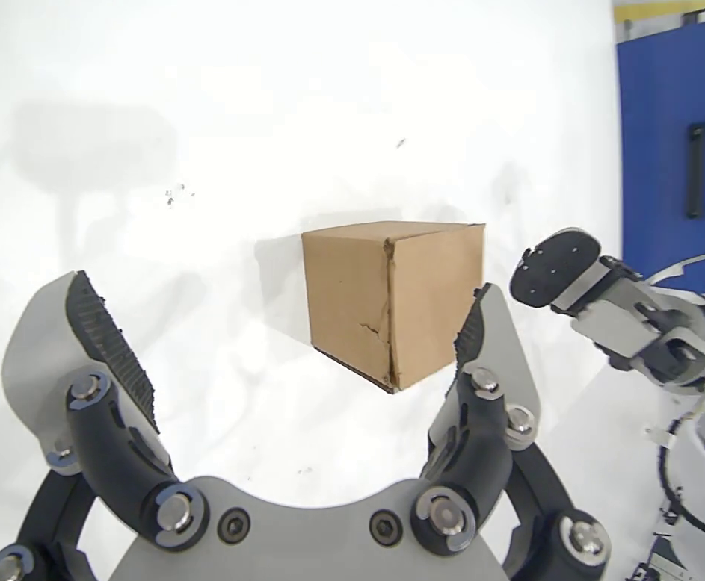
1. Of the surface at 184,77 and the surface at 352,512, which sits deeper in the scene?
the surface at 184,77
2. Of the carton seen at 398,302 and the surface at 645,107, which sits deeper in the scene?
the surface at 645,107
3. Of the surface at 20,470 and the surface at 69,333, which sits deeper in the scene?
the surface at 20,470
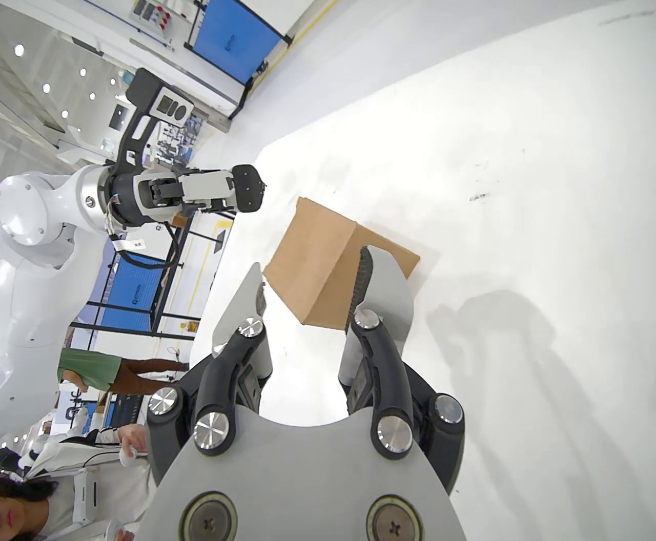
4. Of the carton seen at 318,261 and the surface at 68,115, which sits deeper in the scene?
the surface at 68,115
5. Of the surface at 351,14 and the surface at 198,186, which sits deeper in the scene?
the surface at 351,14
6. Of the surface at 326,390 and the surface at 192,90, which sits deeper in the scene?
the surface at 192,90
